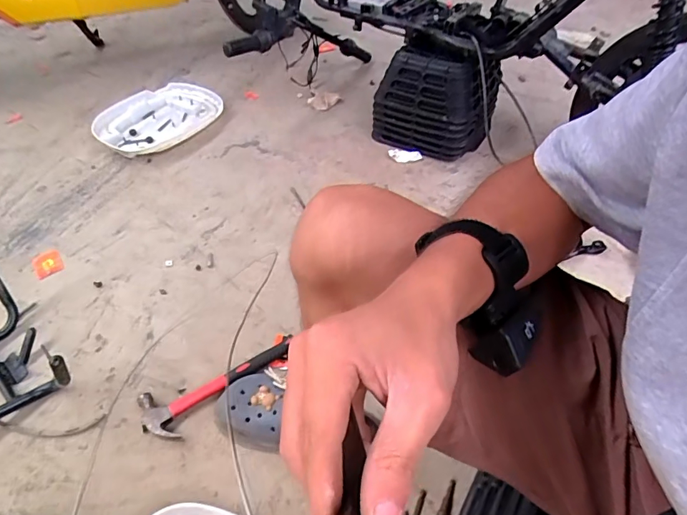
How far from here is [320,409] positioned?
0.19 meters

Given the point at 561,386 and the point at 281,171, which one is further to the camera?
the point at 281,171

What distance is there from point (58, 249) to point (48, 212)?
138 mm

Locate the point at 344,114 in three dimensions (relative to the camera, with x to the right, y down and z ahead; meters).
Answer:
(0.001, -0.438, 1.338)

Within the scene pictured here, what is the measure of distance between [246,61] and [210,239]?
740mm

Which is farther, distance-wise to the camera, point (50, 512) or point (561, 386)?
point (50, 512)

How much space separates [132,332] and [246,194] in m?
0.43

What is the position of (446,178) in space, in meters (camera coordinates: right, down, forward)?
(0.257, -0.199, 1.122)

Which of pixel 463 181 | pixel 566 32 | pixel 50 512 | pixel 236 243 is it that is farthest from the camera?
pixel 566 32

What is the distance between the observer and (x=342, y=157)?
1188 mm

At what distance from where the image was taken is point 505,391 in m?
0.35

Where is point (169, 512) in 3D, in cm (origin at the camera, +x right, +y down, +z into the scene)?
(-23.3, 34.0, 56.9)

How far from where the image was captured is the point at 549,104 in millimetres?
1313

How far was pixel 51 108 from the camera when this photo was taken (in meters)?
1.30

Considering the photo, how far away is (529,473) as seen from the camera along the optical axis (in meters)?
0.36

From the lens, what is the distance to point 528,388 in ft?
1.12

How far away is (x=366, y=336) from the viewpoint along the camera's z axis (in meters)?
0.20

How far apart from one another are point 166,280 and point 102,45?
3.973 ft

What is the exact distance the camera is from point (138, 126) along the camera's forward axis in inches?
48.51

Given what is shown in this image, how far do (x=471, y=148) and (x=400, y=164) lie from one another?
19.4 cm

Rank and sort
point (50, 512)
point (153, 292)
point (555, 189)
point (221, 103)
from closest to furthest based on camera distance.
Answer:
point (555, 189) < point (50, 512) < point (153, 292) < point (221, 103)

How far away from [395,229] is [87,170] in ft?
3.53

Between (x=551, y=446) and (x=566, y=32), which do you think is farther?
(x=566, y=32)
